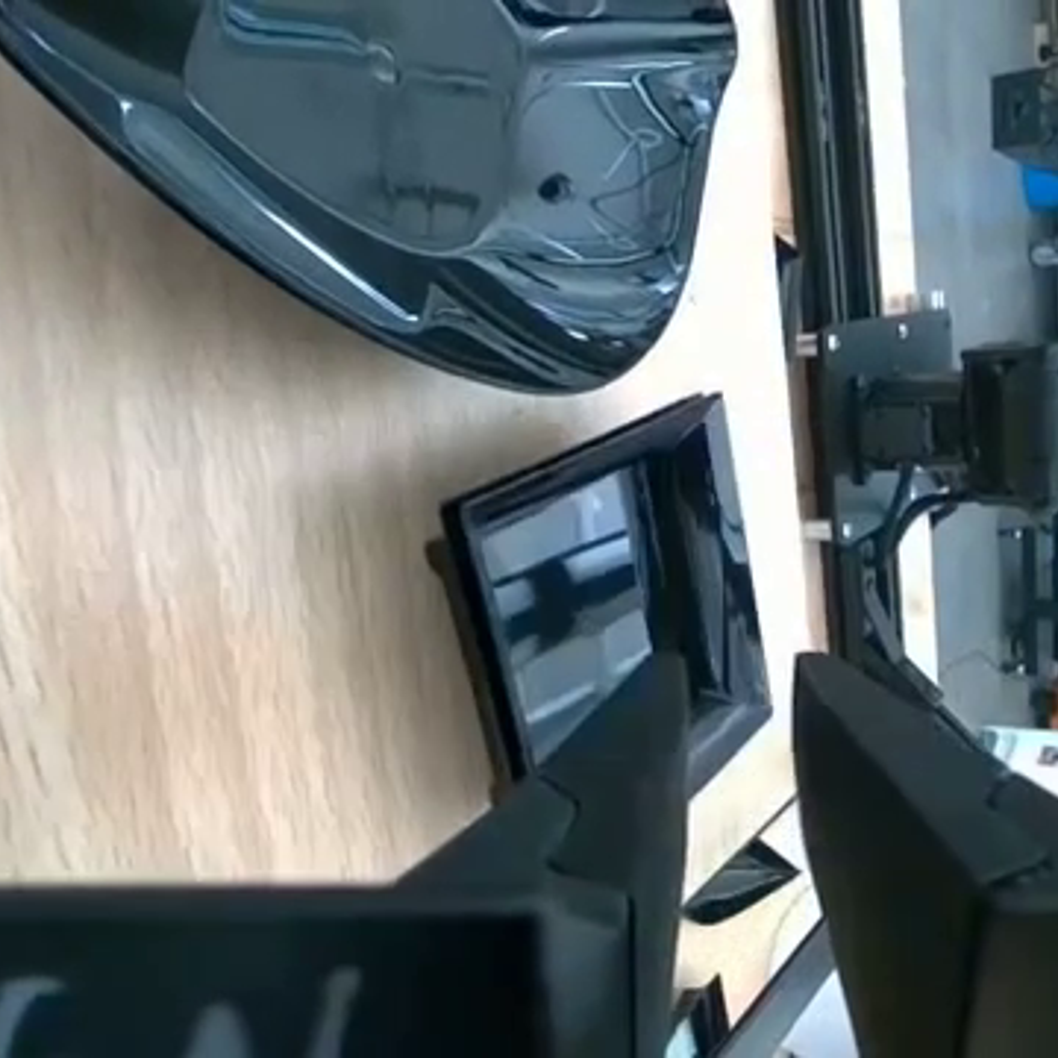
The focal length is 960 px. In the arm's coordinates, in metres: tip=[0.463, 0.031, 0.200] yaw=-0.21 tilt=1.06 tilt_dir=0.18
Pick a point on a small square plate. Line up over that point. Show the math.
Small square plate: at (606, 589)
Going straight down, the gripper lands at: (504, 679)
Gap right in the picture ~ 0.026 m
Gap up in the picture ~ 0.011 m
Picture right, in the arm's axes = (cos(yaw), sin(yaw)) = (cos(-0.21), sin(-0.21)) = (0.978, -0.208)
Picture up, in the arm's axes = (-sin(yaw), cos(yaw)) = (0.208, 0.978)
Move = gap right * picture right + gap up * picture up = 0.026 * (0.978, -0.208) + 0.011 * (0.208, 0.978) = (0.028, 0.005) m
New position = tip + move = (0.463, 0.031) + (0.028, 0.005) = (0.491, 0.036) m
Length of the move = sqrt(0.028**2 + 0.005**2) = 0.028 m
Lined up to begin with (within 0.02 m)? 0.028 >= 0.02, so no
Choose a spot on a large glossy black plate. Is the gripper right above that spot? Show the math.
Large glossy black plate: at (418, 163)
Going straight down, the gripper lands at: (504, 679)
Gap right in the picture ~ -0.024 m
Gap up in the picture ~ 0.059 m
Picture right, in the arm's axes = (cos(yaw), sin(yaw)) = (cos(-0.21), sin(-0.21)) = (0.978, -0.208)
Picture up, in the arm's axes = (-sin(yaw), cos(yaw)) = (0.208, 0.978)
Move = gap right * picture right + gap up * picture up = -0.024 * (0.978, -0.208) + 0.059 * (0.208, 0.978) = (-0.011, 0.063) m
New position = tip + move = (0.463, 0.031) + (-0.011, 0.063) = (0.452, 0.094) m
Length of the move = sqrt((-0.011)**2 + 0.063**2) = 0.064 m
Lined up (within 0.02 m)? 0.064 >= 0.02, so no
